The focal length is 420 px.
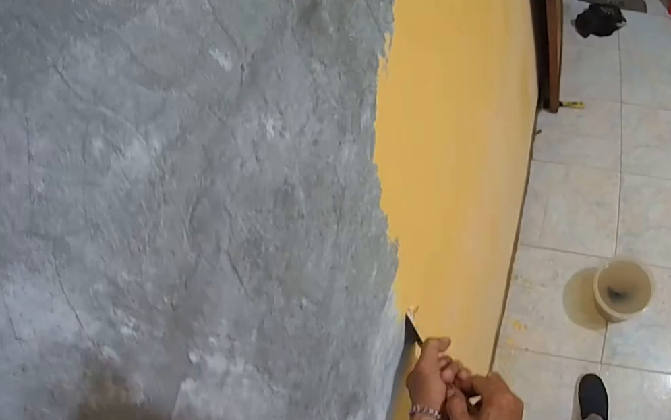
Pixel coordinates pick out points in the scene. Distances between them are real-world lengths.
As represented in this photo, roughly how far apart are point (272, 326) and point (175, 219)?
0.397 ft

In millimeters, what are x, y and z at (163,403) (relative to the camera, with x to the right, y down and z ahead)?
(-107, 105, 209)

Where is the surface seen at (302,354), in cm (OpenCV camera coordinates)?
(-3.1, 11.9, 33.4)

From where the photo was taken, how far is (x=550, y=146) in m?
1.65

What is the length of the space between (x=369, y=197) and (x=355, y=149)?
57mm

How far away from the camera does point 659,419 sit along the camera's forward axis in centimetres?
95.4

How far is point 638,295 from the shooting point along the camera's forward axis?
3.504 ft

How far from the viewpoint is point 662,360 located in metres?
1.04

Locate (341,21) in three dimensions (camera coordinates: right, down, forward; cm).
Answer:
(-0.3, -16.5, 34.0)

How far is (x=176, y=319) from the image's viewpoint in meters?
0.22

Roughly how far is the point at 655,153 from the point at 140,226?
1.89 meters

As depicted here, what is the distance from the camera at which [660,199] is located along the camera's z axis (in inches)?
51.71

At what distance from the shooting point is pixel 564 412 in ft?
3.69

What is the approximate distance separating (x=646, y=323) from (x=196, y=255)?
4.945 feet

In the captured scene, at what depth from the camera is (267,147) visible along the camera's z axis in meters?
0.28

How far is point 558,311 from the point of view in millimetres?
1304
